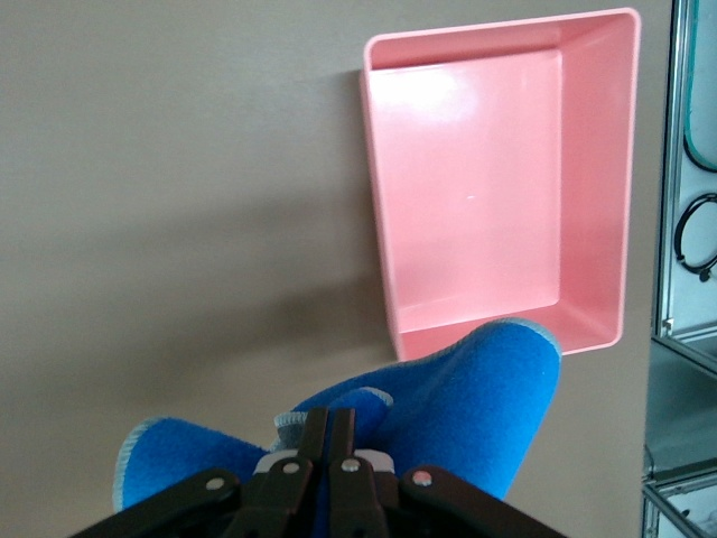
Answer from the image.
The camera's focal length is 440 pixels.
By what amount is the spot at pixel (99, 396) deeper than the spot at pixel (364, 102), in m?
The spot at pixel (99, 396) sits 0.073 metres further back.
Looking at this photo, what's the depth of the spot at pixel (167, 158), in m?
About 0.436 metres.
The spot at pixel (195, 516) is how far from the camera, in m?
Looks like 0.099 metres.
How far is the spot at pixel (195, 516) away from the spot at pixel (30, 284), in m?
Somewhere around 0.468 metres.
Would you say the spot at pixel (189, 280) lies more than 0.6 metres from where the camera is? Return a boolean.
false
Distance of the spot at pixel (8, 372) relative to the spot at pixel (364, 102), in m?
Just about 0.482 metres.
How far is the spot at pixel (30, 284) from where the picture was taken, in m?
Roughly 0.450 metres.
Estimate the camera's range to the spot at pixel (8, 372). Give it in m.
0.472 metres or so.
